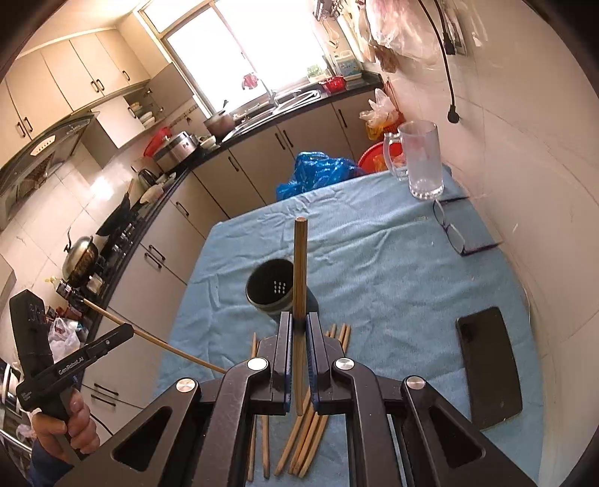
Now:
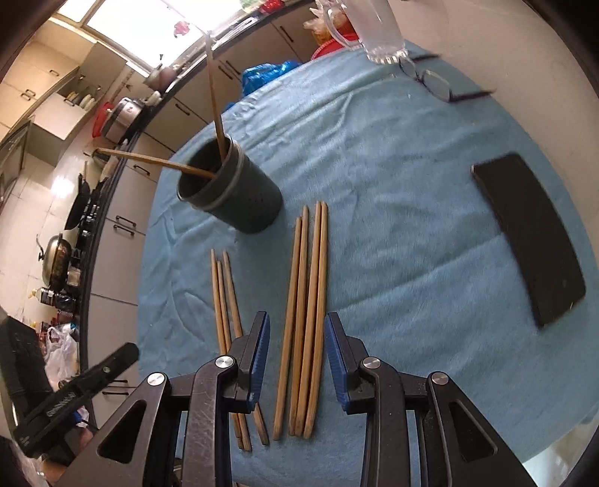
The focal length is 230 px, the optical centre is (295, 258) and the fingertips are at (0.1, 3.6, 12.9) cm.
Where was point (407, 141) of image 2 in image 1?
[419, 288]
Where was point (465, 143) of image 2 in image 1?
[460, 297]
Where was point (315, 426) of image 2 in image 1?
[308, 471]
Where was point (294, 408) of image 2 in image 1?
[297, 455]
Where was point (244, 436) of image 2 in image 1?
[250, 469]
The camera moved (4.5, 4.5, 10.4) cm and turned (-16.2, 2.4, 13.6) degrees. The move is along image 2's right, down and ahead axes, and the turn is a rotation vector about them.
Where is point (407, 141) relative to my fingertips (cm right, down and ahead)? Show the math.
Same point in image 1: (419, 288)
Lens distortion: too large to triangulate
Estimated depth ≈ 21.0 cm
Right of the camera ≈ 12.6 cm
Down from the camera ≈ -13.1 cm
From the fingertips = (right, down, depth) - fingertips = (12.6, -13.1, 21.0) - (0.1, 3.6, 12.9) = (12.5, -16.7, 8.1) cm
Between the fingers? no
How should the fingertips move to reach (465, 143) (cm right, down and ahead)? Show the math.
Same point in image 1: (460, 297)
Lens distortion: too large to triangulate
Estimated depth ≈ 17.3 cm
Right of the camera ≈ 18.3 cm
Down from the camera ≈ -12.4 cm
From the fingertips = (right, down, depth) - fingertips = (18.3, -12.4, 17.3) - (0.1, 3.6, 12.9) = (18.2, -16.0, 4.4) cm
Between the fingers? no
